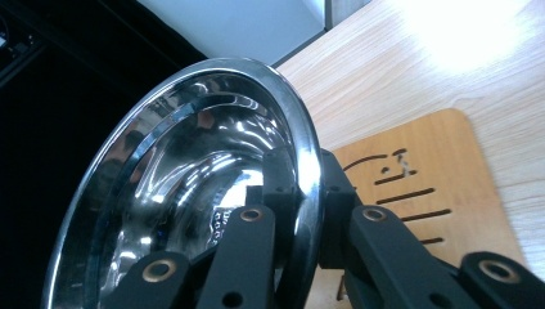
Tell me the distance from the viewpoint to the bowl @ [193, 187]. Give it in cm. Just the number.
16.9
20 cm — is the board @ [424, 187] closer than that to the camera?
yep
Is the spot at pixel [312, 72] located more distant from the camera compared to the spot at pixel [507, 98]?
yep
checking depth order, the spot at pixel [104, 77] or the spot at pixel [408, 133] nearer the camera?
spot at pixel [408, 133]
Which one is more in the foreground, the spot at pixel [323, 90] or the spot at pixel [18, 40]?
spot at pixel [323, 90]
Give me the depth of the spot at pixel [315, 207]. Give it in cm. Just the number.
7.4
